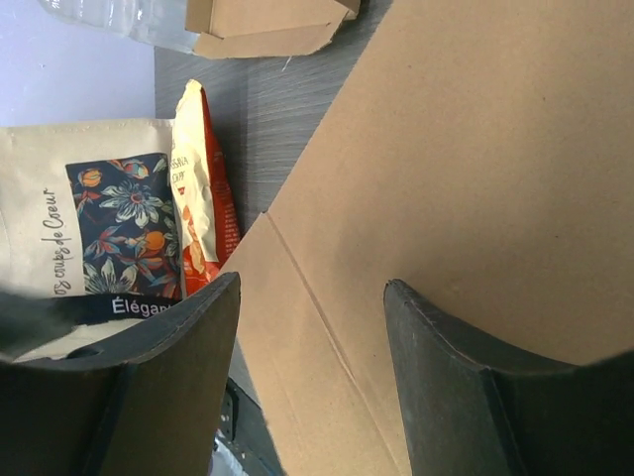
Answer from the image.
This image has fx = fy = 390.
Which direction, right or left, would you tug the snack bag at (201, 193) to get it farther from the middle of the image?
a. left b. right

a

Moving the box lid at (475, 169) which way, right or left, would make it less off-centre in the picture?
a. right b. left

b

